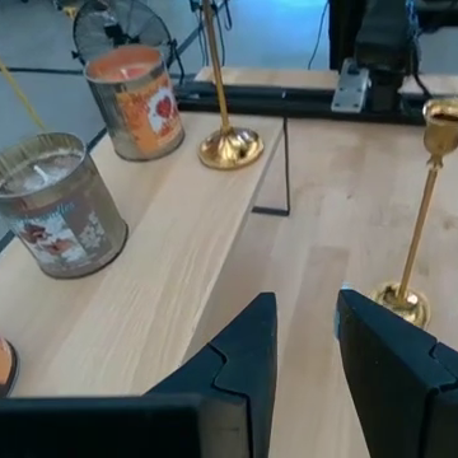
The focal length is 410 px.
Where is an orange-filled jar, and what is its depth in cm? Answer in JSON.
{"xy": [126, 74], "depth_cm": 38.6}
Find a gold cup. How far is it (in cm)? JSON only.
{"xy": [448, 113], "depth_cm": 28.0}
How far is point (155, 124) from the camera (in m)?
0.405
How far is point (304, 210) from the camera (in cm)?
57.4
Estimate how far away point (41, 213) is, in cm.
27.7
